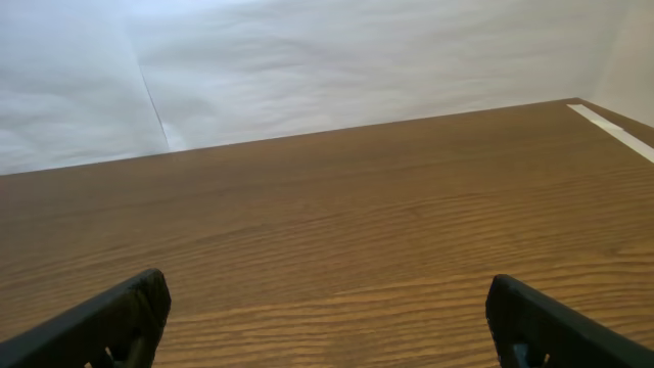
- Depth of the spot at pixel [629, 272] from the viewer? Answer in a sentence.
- The spot at pixel [629, 272] appears at a camera distance of 29.7 cm.
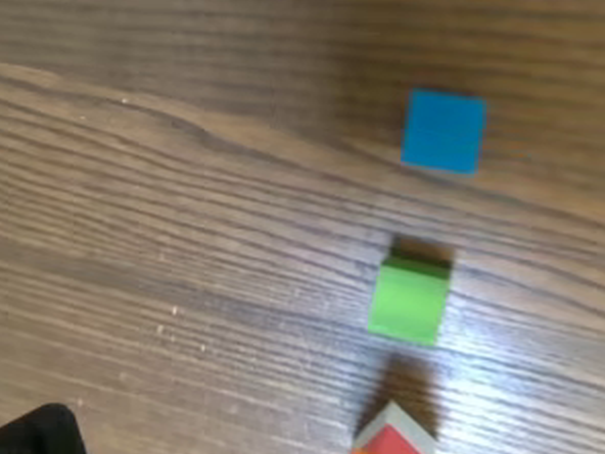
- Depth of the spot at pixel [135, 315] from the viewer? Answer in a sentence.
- The spot at pixel [135, 315] appears at a camera distance of 30.0 cm.
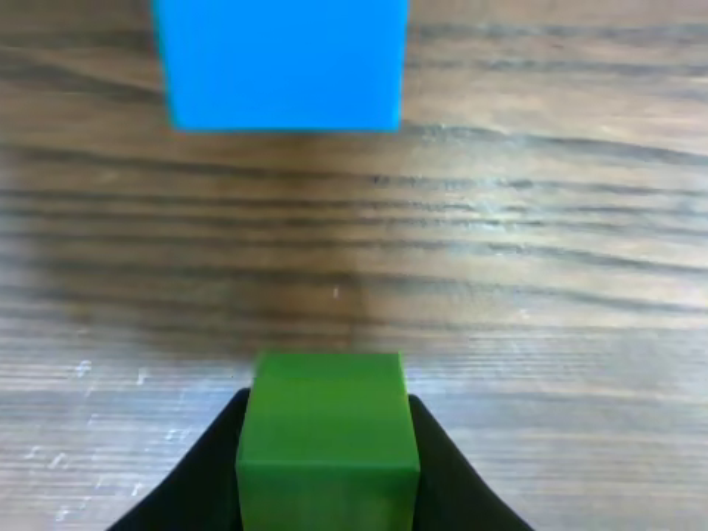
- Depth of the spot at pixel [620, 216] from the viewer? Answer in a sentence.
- The spot at pixel [620, 216] appears at a camera distance of 9.7 cm.
